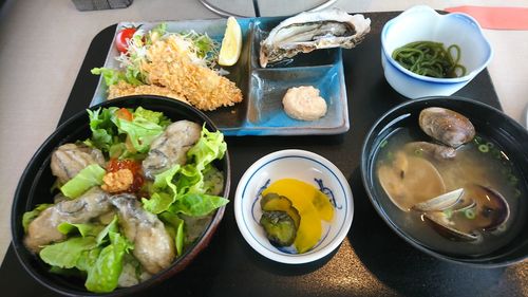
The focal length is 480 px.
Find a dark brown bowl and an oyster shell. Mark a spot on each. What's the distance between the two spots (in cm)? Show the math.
Dark brown bowl: at (44, 182), depth ≈ 34.5 cm
Oyster shell: at (313, 34), depth ≈ 46.2 cm
Gap in the image plane ≈ 24.7 cm
Depth gap = 46.2 − 34.5 = 11.7 cm
Distance = √(gap in the image plane² + depth gap²) = √(24.7² + 11.7²) = 27.3 cm
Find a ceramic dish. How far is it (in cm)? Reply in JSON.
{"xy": [264, 81], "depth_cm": 45.6}
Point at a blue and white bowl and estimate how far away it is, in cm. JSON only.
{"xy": [306, 174], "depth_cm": 37.5}
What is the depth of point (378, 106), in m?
0.425
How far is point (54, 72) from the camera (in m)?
0.555
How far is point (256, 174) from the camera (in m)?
0.363
